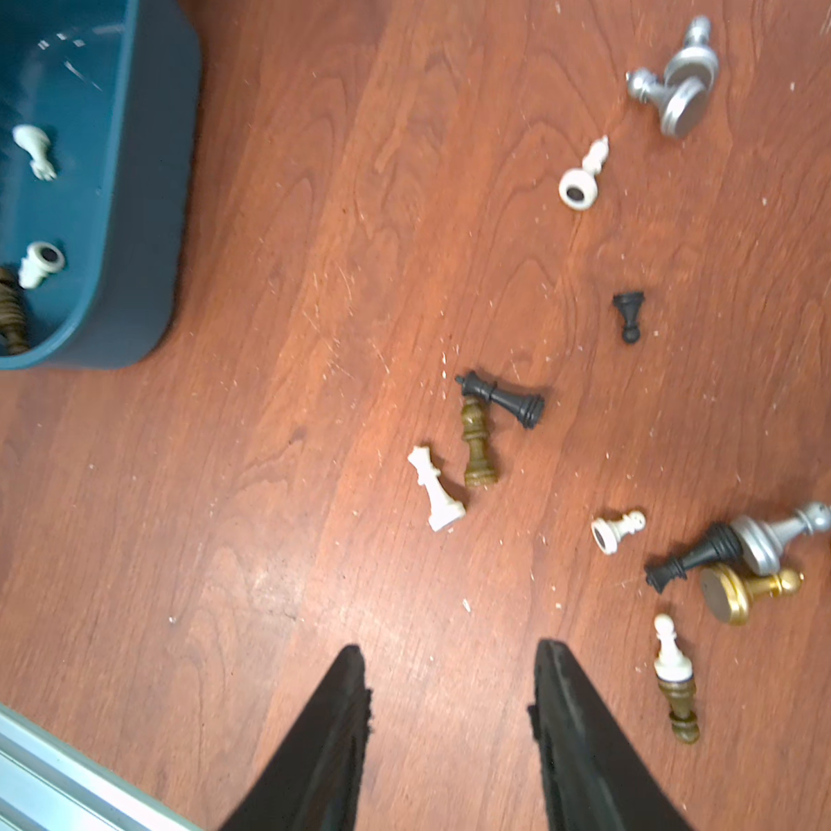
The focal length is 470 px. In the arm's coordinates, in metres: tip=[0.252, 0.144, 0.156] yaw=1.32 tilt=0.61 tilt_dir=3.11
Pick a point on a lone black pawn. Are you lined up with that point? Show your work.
Lone black pawn: pixel (628, 314)
Where the gripper would land, going straight down: (503, 555)
Gap right in the picture ~ 0.064 m
Gap up in the picture ~ 0.112 m
Picture right, in the arm's axes = (cos(yaw), sin(yaw)) = (cos(1.32), sin(1.32)) = (0.248, 0.969)
Picture up, in the arm's axes = (-sin(yaw), cos(yaw)) = (-0.969, 0.248)
Move = gap right * picture right + gap up * picture up = 0.064 * (0.248, 0.969) + 0.112 * (-0.969, 0.248) = (-0.093, 0.090) m
Goal = tip + move = (0.252, 0.144) + (-0.093, 0.090) = (0.159, 0.234) m
Length of the move = sqrt((-0.093)**2 + 0.090**2) = 0.129 m
Lined up (within 0.02 m)? 0.129 >= 0.02, so no
